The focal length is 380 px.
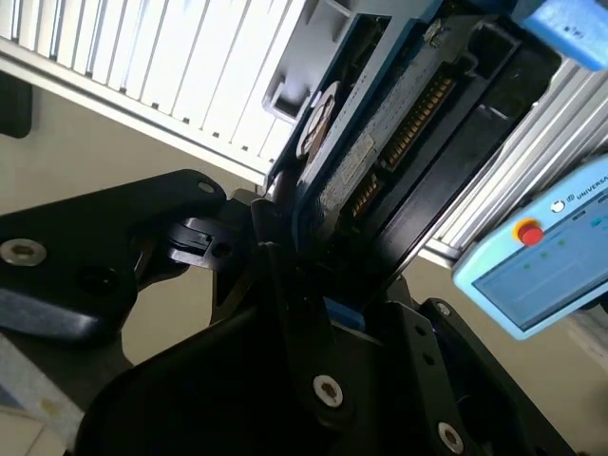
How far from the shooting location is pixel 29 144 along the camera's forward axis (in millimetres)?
1291

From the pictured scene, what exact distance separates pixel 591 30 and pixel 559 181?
0.51 metres

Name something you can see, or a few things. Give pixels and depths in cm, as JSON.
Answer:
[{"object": "disk", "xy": [380, 142], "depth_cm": 10.0}]

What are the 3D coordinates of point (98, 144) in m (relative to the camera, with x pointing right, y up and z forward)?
(-0.717, 0.300, 1.293)

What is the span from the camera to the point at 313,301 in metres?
0.08

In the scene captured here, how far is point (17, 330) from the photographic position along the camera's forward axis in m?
0.06

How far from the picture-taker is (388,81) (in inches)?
4.25

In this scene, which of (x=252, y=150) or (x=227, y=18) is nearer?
(x=227, y=18)

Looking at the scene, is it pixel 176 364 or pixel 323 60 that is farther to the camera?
pixel 323 60

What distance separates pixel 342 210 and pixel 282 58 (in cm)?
38.2

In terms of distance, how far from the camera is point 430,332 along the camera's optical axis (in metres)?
0.10

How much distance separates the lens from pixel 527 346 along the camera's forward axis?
192.6cm

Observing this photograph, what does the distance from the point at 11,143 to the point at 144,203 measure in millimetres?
1576

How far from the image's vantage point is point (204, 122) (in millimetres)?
473

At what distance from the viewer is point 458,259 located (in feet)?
1.94

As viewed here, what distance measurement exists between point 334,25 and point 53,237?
0.42 m

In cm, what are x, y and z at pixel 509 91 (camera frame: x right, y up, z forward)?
(4.5, 3.0, 8.1)

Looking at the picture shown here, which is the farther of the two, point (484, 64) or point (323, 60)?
point (323, 60)
